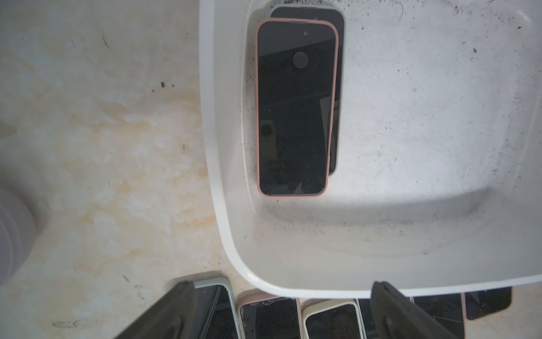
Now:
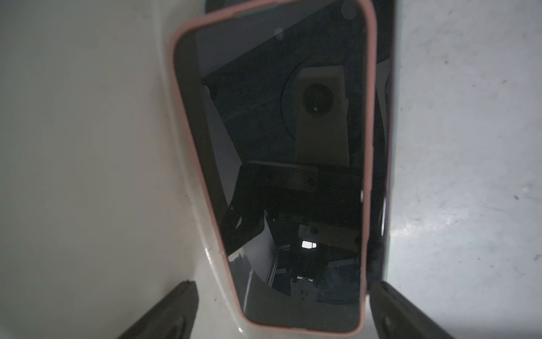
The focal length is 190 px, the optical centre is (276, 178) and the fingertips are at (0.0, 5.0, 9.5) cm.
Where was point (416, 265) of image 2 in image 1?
[349, 164]
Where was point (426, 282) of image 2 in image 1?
[354, 175]
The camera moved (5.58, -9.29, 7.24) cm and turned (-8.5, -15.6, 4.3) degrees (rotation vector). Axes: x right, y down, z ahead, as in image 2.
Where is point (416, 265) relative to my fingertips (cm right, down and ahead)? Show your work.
Same point in image 1: (349, 164)
Lens distortion: small
Without the rotation = (349, 164) rotated by (8.5, 15.6, -4.3) degrees = (418, 121)
Shift in y = 121 - 265 = -144 px
Pixels from centre = 121 - 178 = -57 px
Depth = (focal length × move down - pixels from centre × move ahead) / shift = (190 × (-9.29) - (-57) × 7.24) / (-144) = (-1765.1 - (-412.68)) / (-144) = -1352.42 / (-144) = 9.4 cm
Right of the camera ≈ 7.0 cm
Down from the camera ≈ 4.1 cm
From the fingertips = (right, down, depth) - fingertips = (7.0, 4.1, 9.4) - (0.0, 5.0, 9.5) = (7.0, -0.9, -0.1) cm
Between the fingers? no
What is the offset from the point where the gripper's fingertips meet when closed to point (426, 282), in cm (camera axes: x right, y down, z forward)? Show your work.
Same point in image 1: (354, 175)
Lens distortion: small
Without the rotation = (354, 175) rotated by (8.5, 15.6, -4.3) degrees = (424, 134)
Shift in y = 134 - 282 = -148 px
Pixels from centre = 134 - 178 = -44 px
Depth = (focal length × move down - pixels from centre × move ahead) / shift = (190 × (-9.29) - (-44) × 7.24) / (-148) = (-1765.1 - (-318.56)) / (-148) = -1446.54 / (-148) = 9.8 cm
Right of the camera ≈ 7.8 cm
Down from the camera ≈ 5.1 cm
From the fingertips = (right, down, depth) - fingertips = (7.8, 5.1, 9.8) - (0.0, 5.0, 9.5) = (7.8, 0.1, 0.3) cm
Between the fingers? no
